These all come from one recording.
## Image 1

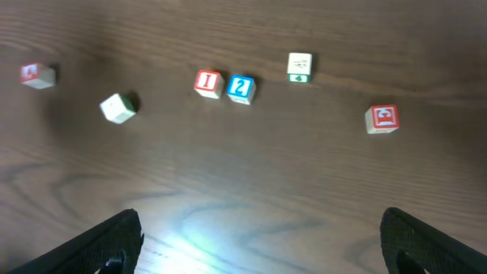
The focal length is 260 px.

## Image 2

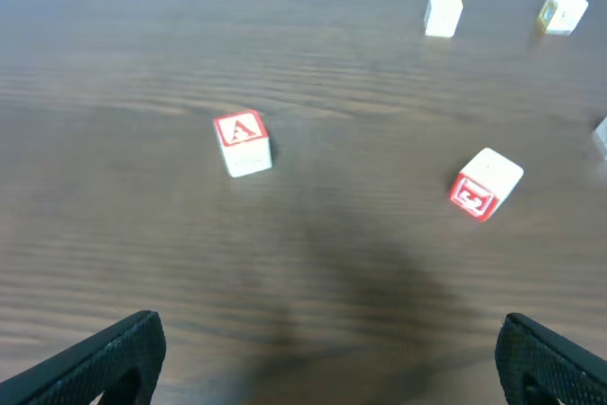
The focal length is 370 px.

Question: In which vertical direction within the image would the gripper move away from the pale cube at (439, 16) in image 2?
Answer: down

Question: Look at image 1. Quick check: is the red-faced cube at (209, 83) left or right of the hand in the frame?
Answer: left

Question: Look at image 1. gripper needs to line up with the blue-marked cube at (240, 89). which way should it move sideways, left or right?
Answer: left

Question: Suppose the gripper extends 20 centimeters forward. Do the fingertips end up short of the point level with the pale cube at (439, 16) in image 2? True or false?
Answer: True.

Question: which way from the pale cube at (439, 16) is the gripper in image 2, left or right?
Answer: left

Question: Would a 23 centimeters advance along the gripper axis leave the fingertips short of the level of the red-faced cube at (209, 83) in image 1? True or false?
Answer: True.

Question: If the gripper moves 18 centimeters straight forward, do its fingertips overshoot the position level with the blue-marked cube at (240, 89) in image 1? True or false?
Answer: False.

